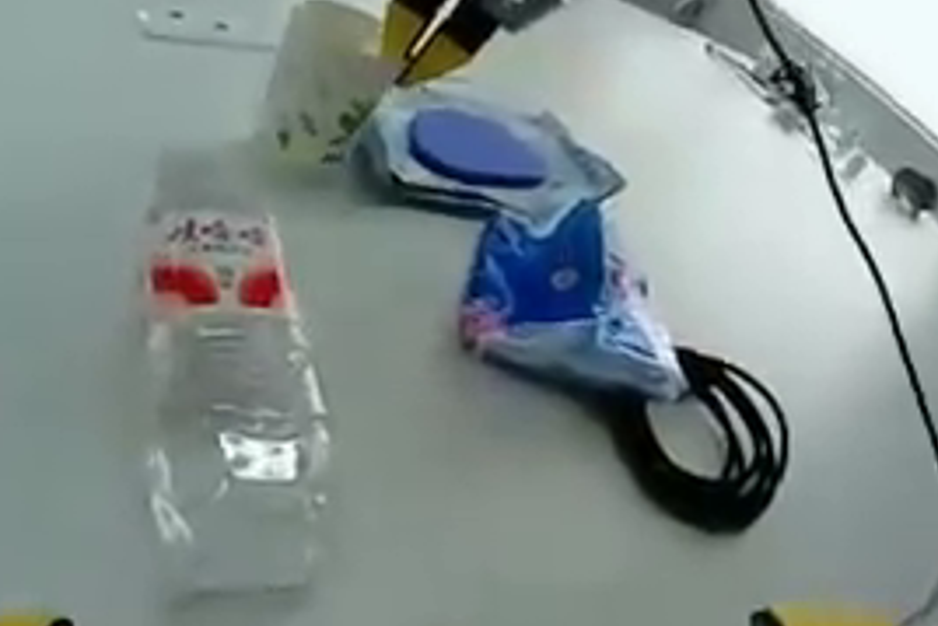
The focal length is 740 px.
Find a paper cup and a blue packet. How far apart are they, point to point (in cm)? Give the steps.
Paper cup: pixel (330, 78), depth ≈ 33.9 cm
Blue packet: pixel (523, 326), depth ≈ 34.4 cm
Offset in the image plane ≈ 14.9 cm
Depth offset = 34.4 - 33.9 = 0.5 cm
Straight-line distance = √(offset in the image plane² + depth offset²) = √(14.9² + 0.5²) = 14.9 cm
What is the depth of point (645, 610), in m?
0.26
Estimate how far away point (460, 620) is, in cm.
22.8
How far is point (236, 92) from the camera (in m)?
0.43
